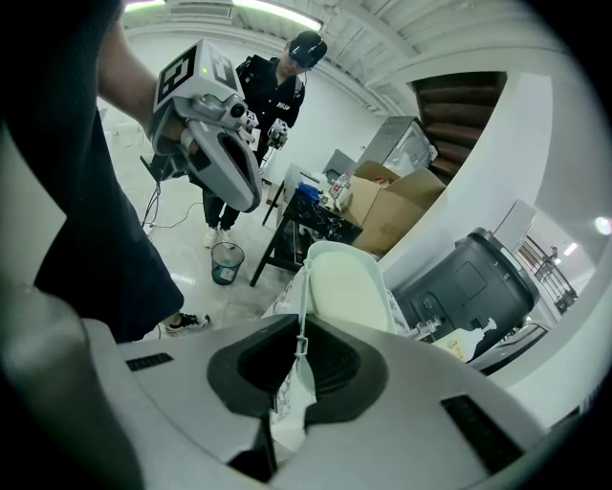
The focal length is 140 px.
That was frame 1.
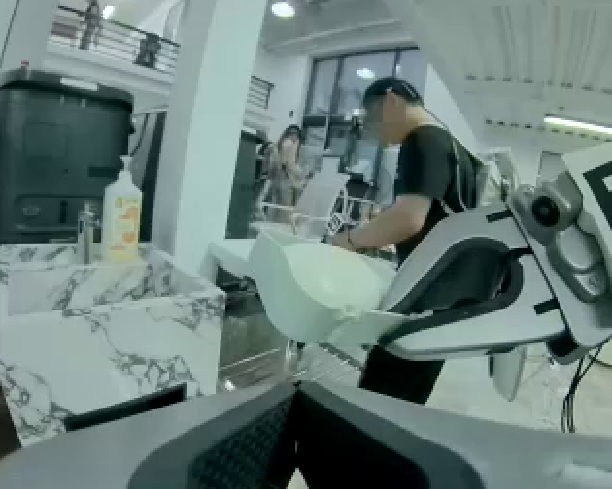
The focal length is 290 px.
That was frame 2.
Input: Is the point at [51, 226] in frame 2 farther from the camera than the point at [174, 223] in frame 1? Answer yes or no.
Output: No
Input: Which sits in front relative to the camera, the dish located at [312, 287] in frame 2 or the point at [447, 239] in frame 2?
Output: The dish located at [312, 287] in frame 2
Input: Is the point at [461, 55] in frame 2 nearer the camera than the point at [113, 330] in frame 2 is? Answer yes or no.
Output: No
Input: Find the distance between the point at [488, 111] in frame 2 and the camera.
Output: 3989 mm
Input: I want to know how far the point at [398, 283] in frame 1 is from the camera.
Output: 1033 mm
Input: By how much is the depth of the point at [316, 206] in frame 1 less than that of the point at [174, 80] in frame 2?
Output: 224 mm
